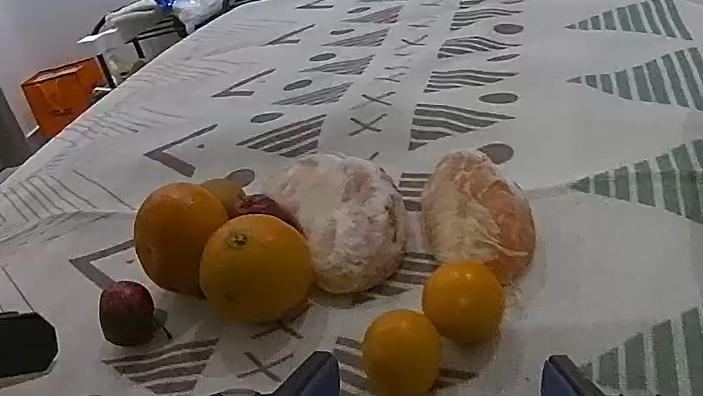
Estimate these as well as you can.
The width across the small bright orange fruit located at x=464, y=293 works out to 0.024 m.
The small bright orange fruit located at x=464, y=293 sits 0.182 m from the camera.
